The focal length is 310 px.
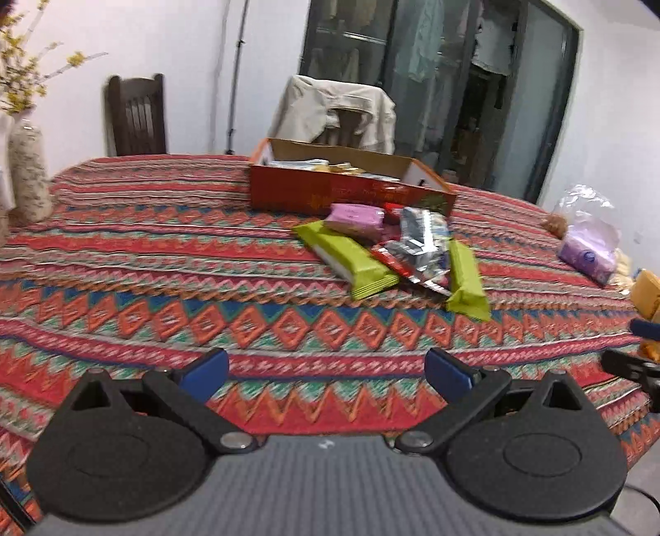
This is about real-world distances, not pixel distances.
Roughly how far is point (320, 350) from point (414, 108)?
2499 millimetres

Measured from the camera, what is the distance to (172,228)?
371mm

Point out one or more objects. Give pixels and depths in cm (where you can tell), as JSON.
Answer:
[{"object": "clear bag", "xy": [588, 247]}, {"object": "open orange cardboard box", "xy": [346, 187], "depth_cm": 43.8}, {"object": "pink packet", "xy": [357, 218], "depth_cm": 37.5}, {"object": "red patterned cloth", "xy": [165, 288], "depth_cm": 27.4}]

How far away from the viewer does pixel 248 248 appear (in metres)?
0.36

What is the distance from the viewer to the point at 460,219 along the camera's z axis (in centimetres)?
57.1

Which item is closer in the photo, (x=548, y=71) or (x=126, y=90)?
(x=126, y=90)

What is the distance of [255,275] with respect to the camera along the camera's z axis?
318 millimetres

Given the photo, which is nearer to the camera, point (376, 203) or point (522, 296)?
point (522, 296)

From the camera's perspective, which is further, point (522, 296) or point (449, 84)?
point (449, 84)

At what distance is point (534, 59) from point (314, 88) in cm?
210.8

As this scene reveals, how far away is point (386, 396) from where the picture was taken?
0.22m

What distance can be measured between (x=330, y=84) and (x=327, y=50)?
875mm

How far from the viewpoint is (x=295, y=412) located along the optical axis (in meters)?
0.20

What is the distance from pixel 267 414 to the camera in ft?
0.63

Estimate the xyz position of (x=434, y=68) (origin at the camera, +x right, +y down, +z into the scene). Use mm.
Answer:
(863, -1694, 2004)

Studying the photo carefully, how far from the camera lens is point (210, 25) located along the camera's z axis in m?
1.14

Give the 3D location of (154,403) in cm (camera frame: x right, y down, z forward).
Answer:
(-4.9, 3.6, 7.2)

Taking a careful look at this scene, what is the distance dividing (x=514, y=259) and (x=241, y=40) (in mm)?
1787
